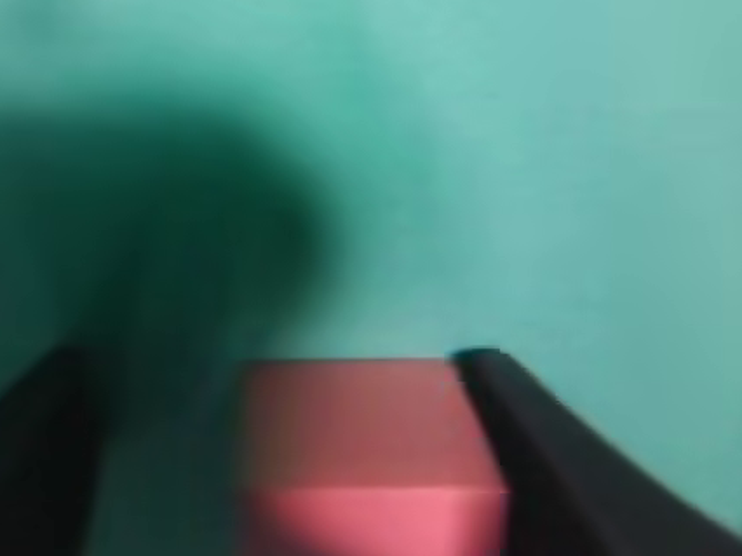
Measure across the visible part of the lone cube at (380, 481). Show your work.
Actual size: about 2.9 cm
Endpoints: (241, 481), (502, 481)
Size in the image = 502 - 241 = 261 px
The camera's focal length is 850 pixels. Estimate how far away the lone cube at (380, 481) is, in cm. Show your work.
Depth = focal length * actual size / size in the image = 850 * 2.9 / 261 = 9.4 cm
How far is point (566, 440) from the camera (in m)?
0.091
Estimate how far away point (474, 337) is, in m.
0.121
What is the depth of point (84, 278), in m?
0.118
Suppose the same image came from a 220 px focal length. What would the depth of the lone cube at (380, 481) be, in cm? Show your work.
Depth = focal length * actual size / size in the image = 220 * 2.9 / 261 = 2.4 cm
